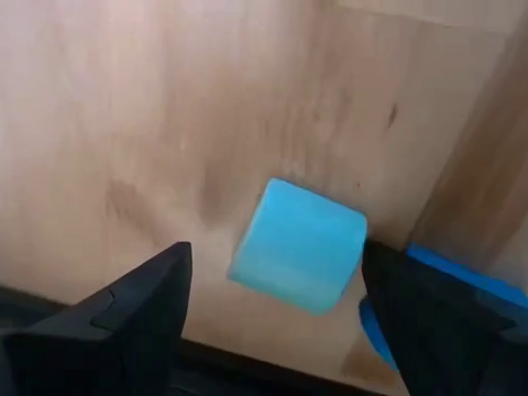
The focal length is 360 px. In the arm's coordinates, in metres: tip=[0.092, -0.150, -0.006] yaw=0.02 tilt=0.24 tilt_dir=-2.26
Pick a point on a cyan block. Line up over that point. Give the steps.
Cyan block: at (298, 245)
Going straight down, the gripper lands at: (276, 263)
Gap right in the image: about 0.005 m
Gap up in the image: about 0.016 m
Image right, in the arm's axes = (cos(yaw), sin(yaw)) = (cos(0.02), sin(0.02)) = (1.000, 0.020)
Image up, in the arm's axes = (-sin(yaw), cos(yaw)) = (-0.020, 1.000)
Move = gap right * image right + gap up * image up = 0.005 * (1.000, 0.020) + 0.016 * (-0.020, 1.000) = (0.005, 0.016) m
New position = tip + move = (0.092, -0.150) + (0.005, 0.016) = (0.097, -0.134) m
Length of the move = sqrt(0.005^2 + 0.016^2) = 0.017 m
Already lined up (within 0.02 m)? 0.017 < 0.02, so yes
